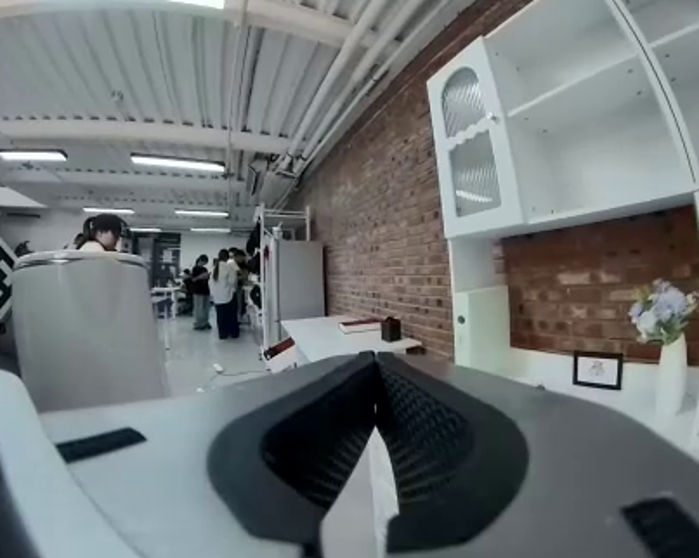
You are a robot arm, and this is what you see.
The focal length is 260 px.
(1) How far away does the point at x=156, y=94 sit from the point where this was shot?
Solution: Approximately 2.07 metres.
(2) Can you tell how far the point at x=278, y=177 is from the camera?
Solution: 3.87 metres, roughly.
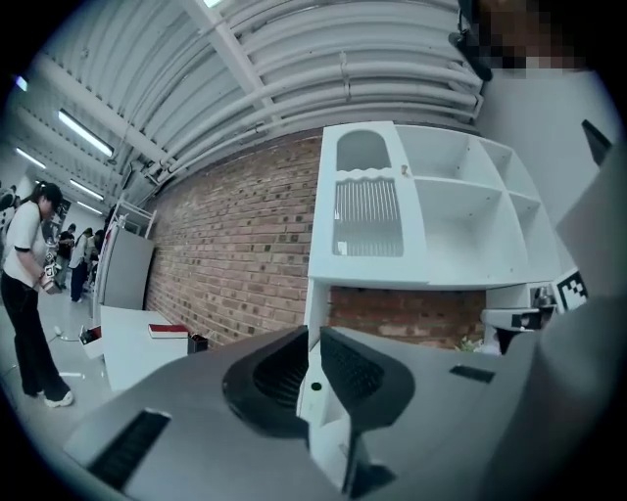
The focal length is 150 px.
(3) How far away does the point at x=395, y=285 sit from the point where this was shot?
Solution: Approximately 0.39 metres.
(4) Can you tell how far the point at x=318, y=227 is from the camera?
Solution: 0.42 metres, roughly.
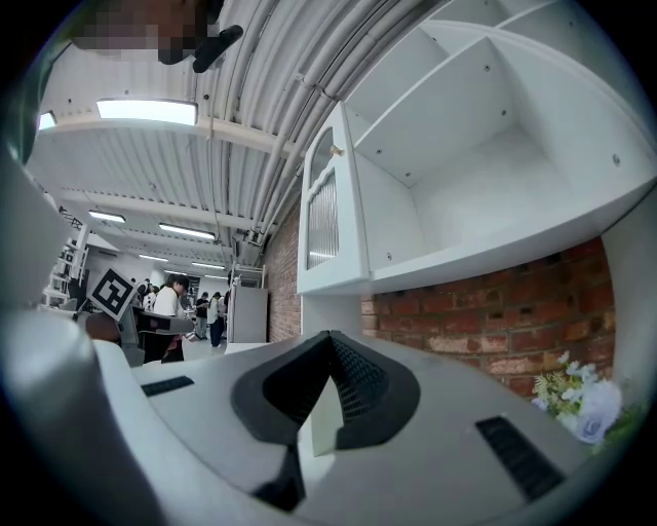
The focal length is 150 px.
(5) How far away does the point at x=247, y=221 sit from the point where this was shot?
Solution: Approximately 3.06 metres.
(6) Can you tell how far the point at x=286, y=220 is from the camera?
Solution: 2.22 metres, roughly.
